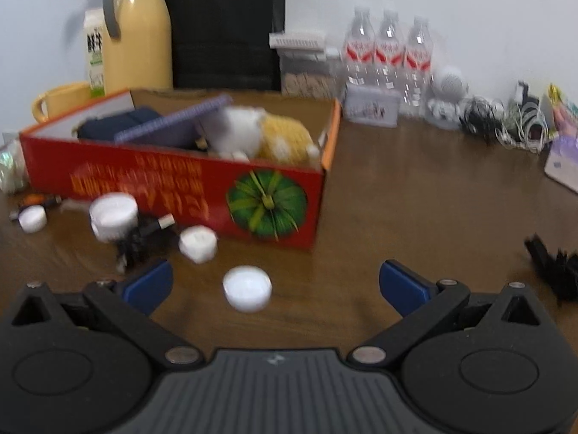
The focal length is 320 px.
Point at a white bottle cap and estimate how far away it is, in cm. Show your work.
Position in the image: (246, 284)
Edge pixels: (224, 289), (271, 289)
Span in pixels = 271 − 224 = 47 px
Real span ≈ 3.0 cm
Depth = focal length × real span / span in pixels = 320 × 3.0 / 47 = 20.4 cm
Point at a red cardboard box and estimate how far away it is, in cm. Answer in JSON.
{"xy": [199, 187], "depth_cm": 23.4}
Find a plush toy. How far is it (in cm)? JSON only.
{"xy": [242, 133], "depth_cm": 27.6}
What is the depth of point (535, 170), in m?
0.431
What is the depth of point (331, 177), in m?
0.361
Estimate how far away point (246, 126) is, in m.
0.278
